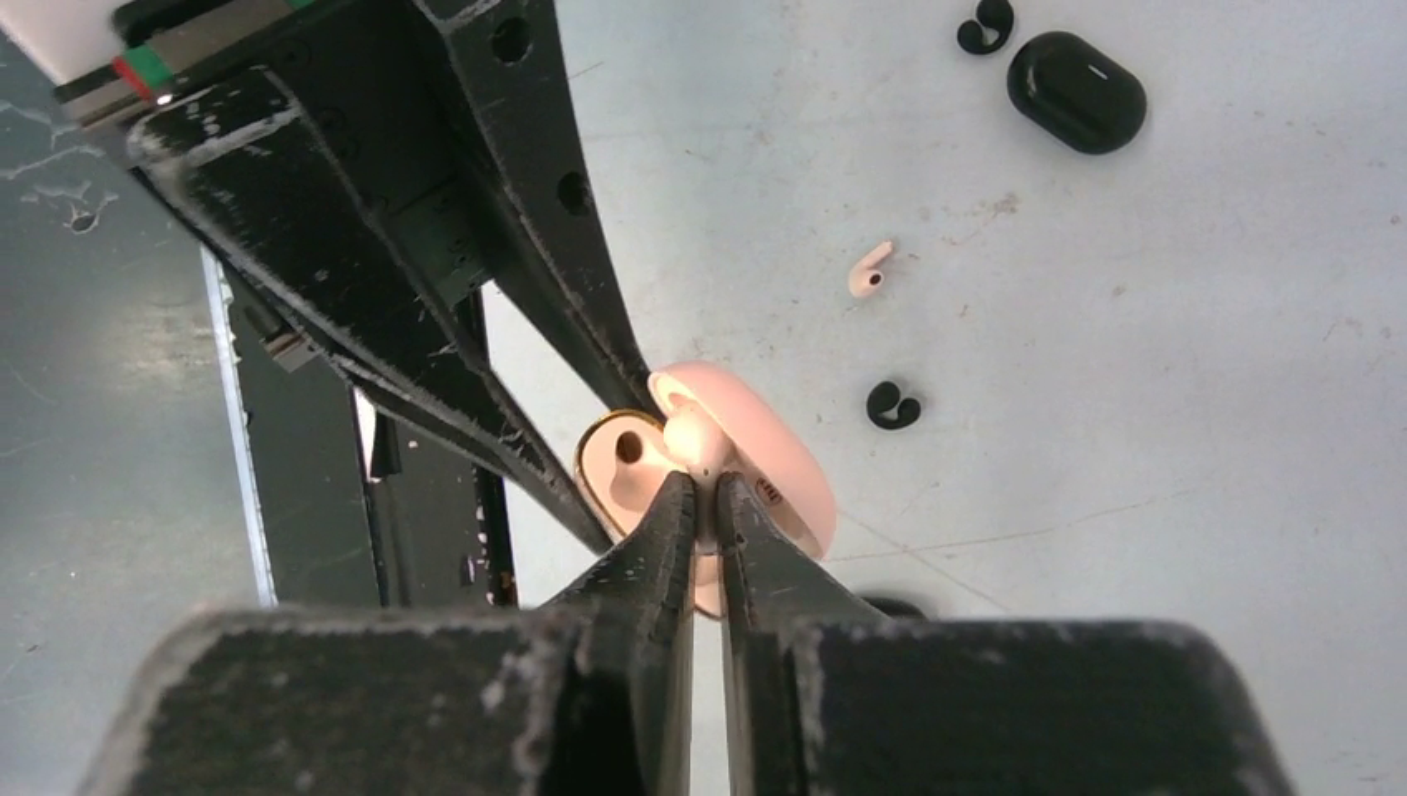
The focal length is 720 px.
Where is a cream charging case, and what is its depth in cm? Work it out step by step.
Location: (725, 435)
Edges: (580, 443), (819, 465)
Apparent size = √((819 - 580)² + (465 - 443)²) = 240 px
Physical size ≈ 5.1 cm
Distance = focal length × physical size / apparent size = 720 × 5.1 / 240 = 15.3 cm
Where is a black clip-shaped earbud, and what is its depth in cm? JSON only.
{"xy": [974, 37], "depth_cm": 33.8}
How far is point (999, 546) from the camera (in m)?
0.371
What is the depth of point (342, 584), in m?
0.383
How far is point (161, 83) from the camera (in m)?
0.099
